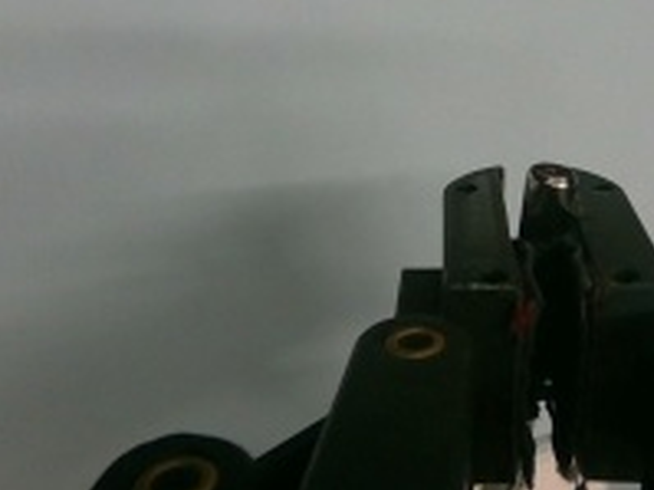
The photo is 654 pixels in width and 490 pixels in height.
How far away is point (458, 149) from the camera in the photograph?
0.15 m

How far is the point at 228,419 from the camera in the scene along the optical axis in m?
0.12

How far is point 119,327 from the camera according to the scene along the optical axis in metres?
0.12

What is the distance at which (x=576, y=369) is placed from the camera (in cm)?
8.1

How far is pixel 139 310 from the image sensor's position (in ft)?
0.40

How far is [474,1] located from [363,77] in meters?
0.04

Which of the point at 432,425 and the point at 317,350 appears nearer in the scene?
the point at 432,425

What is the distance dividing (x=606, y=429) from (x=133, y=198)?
0.286 ft

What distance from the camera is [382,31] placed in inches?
6.25

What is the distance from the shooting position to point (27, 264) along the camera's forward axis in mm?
121

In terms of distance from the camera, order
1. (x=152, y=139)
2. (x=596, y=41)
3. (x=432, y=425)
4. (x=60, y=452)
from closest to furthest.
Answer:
(x=432, y=425) < (x=60, y=452) < (x=152, y=139) < (x=596, y=41)

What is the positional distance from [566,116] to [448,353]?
114 mm

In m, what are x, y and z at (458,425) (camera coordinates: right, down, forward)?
(0.011, 0.015, 0.061)

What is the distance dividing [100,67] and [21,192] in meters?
0.03

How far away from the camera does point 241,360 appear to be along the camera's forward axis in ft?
0.41

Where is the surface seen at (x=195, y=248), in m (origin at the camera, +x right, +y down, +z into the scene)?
(-0.022, 0.000, 0.129)

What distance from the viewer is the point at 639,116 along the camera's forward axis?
17.4 centimetres

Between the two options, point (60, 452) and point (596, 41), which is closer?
point (60, 452)

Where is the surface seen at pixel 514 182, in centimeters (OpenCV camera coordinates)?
(4.2, -1.4, 15.4)

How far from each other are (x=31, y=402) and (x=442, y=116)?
3.69 inches

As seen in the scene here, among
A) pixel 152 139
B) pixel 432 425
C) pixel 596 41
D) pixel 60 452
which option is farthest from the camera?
pixel 596 41

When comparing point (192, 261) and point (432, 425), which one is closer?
point (432, 425)
